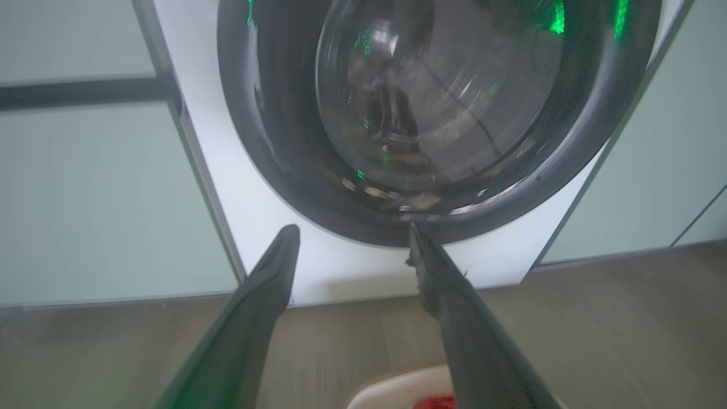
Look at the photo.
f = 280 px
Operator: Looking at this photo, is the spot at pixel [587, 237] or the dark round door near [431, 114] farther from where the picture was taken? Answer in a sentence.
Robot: Of the spot at pixel [587, 237] and the dark round door near [431, 114], the more remote from the camera is the spot at pixel [587, 237].
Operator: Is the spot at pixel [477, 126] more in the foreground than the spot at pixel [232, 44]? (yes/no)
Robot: No
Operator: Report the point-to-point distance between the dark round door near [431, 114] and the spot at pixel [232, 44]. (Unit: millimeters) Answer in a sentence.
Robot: The straight-line distance between the dark round door near [431, 114] and the spot at pixel [232, 44] is 262 mm.
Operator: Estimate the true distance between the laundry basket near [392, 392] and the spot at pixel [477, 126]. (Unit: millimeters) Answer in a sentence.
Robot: Measured point to point, the laundry basket near [392, 392] and the spot at pixel [477, 126] are 398 mm apart.
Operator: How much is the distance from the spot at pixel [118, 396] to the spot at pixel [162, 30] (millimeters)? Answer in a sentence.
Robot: distance from the spot at pixel [118, 396] to the spot at pixel [162, 30] is roughly 619 mm
